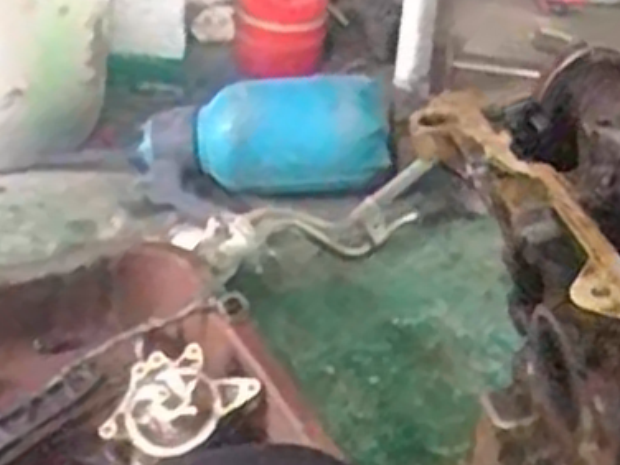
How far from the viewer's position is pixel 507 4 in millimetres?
1642

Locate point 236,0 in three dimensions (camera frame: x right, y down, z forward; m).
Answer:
(-0.107, -0.338, 1.641)

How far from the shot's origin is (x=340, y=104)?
4.444ft

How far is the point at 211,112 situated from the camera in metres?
1.33

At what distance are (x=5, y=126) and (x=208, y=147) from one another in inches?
8.84

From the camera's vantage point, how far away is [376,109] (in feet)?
4.51

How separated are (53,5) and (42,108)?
148mm

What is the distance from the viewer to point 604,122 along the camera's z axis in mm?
371

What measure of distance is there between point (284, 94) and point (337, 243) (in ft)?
0.68

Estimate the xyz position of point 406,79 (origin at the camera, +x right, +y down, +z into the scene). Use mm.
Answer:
(128, -203, 1482)

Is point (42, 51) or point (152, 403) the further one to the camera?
point (42, 51)

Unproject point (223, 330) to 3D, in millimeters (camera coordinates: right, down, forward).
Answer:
(-73, 84, 977)

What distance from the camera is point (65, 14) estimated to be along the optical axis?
49.14 inches

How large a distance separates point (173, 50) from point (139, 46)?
4.7 centimetres

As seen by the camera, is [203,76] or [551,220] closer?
[551,220]

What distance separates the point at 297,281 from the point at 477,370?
8.68 inches

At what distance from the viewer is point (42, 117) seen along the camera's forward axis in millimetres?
1325

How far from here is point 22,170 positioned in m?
1.34

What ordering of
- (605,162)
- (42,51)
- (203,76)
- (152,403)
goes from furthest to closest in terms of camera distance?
(203,76)
(42,51)
(152,403)
(605,162)

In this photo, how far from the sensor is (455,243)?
55.11 inches

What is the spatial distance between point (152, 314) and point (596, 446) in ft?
2.27

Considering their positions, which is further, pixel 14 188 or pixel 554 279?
pixel 14 188

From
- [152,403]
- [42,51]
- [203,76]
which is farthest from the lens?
[203,76]
